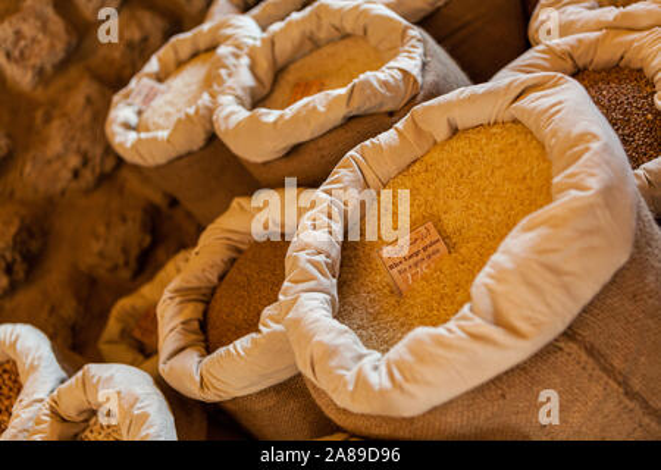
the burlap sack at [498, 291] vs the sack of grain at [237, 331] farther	sack of grain
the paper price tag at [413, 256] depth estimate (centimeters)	86.4
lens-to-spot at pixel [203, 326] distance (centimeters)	110.4
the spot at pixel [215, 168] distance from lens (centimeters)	126.3
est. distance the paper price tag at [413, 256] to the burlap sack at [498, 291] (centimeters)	19.8
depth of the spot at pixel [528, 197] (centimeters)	79.4
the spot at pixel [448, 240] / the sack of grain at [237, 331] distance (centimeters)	35.9
